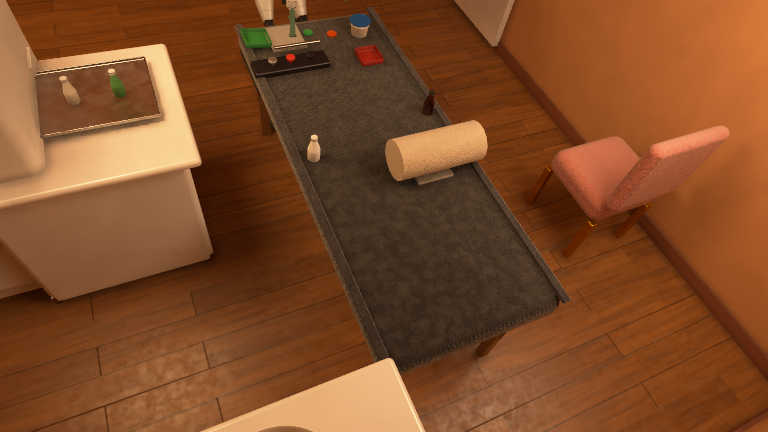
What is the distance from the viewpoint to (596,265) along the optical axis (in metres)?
2.917

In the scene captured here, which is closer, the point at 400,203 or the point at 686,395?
the point at 400,203

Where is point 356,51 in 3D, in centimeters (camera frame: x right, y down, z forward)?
(-14.2, -85.1, 257.3)

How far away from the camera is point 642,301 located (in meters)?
2.815

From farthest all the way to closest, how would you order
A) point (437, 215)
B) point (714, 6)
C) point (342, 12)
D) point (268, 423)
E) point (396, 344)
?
point (342, 12), point (714, 6), point (437, 215), point (396, 344), point (268, 423)

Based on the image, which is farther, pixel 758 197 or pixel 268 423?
pixel 758 197

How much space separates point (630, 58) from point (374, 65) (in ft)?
5.017

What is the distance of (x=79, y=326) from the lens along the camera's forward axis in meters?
2.325

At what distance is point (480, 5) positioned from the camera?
3.951 m

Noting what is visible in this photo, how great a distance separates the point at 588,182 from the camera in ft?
8.558

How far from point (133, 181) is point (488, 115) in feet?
7.952

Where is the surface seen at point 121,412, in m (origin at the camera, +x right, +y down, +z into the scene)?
(-1.129, 0.845, 2.140)

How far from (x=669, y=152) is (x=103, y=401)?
8.800ft

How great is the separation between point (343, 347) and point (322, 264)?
47.5 centimetres

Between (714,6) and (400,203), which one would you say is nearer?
(400,203)

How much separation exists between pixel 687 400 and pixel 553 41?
7.701 feet

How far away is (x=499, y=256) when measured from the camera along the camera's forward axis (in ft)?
6.533

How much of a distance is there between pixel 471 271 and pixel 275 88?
127.1 cm

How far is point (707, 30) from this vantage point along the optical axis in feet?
8.071

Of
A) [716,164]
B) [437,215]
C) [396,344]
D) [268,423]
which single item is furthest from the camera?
[716,164]

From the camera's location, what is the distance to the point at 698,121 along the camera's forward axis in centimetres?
262.5

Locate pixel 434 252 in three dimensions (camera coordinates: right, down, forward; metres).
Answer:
(0.199, 0.144, 1.962)

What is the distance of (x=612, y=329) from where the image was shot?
8.816 ft
